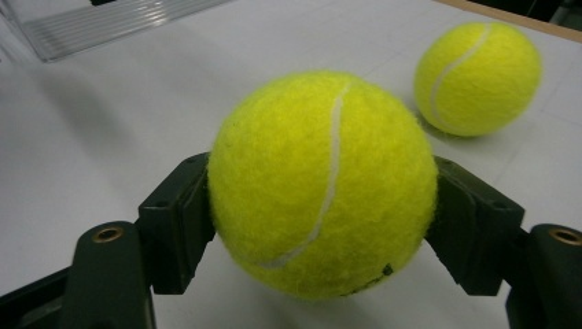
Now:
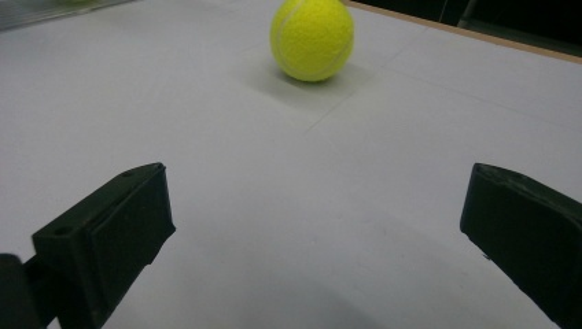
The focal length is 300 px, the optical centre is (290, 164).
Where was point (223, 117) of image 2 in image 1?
hidden
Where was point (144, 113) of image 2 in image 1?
hidden
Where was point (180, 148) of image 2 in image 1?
hidden
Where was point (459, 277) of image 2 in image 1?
out of view
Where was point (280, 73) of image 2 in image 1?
[416, 116]
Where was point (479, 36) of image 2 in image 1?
out of view
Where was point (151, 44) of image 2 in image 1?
[254, 65]
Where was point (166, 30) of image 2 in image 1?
[267, 45]
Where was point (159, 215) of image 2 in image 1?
on the gripper
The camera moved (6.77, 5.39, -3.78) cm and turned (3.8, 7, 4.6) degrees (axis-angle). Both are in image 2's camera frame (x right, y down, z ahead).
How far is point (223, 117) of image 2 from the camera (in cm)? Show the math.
Match in image 1: hidden, so can't triangulate
Depth by eye ~ 20.9 cm
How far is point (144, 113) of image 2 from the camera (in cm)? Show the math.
Match in image 1: hidden, so can't triangulate
Depth by eye ~ 20.7 cm
